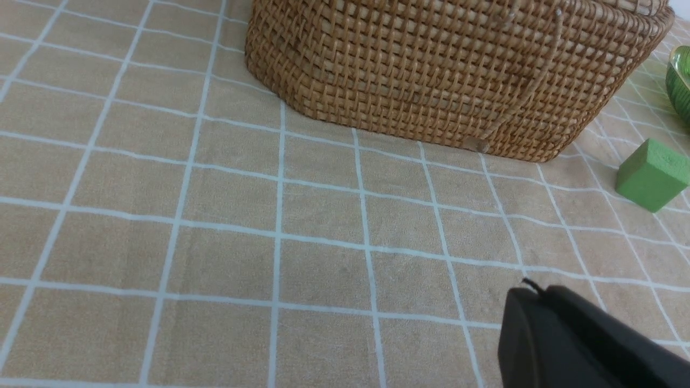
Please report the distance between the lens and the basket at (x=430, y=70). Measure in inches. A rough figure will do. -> 11 in.
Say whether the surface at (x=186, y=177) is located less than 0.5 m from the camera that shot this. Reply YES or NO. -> YES.
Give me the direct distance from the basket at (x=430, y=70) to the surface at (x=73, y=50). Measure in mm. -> 213 mm.
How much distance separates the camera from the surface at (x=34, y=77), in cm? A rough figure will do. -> 27 cm.
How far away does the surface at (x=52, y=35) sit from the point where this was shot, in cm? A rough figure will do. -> 30 cm.
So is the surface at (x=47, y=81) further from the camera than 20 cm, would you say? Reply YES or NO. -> YES.
